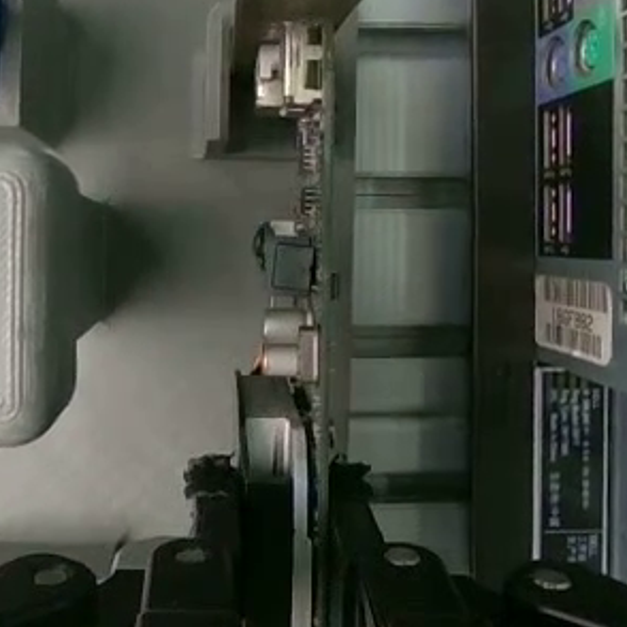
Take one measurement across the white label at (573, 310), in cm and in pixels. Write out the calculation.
True size ≈ 1.8 cm
Opposite edges: (573, 278), (573, 357)
Apparent size = 357 - 278 = 79 px
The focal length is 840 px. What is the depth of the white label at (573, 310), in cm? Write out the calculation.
Depth = focal length × true size / apparent size = 840 × 1.8 / 79 = 19.1 cm
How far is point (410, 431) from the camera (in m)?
0.225
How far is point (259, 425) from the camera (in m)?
0.147
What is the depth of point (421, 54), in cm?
22.3
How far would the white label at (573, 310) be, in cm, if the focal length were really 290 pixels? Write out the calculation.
Depth = focal length × true size / apparent size = 290 × 1.8 / 79 = 6.6 cm
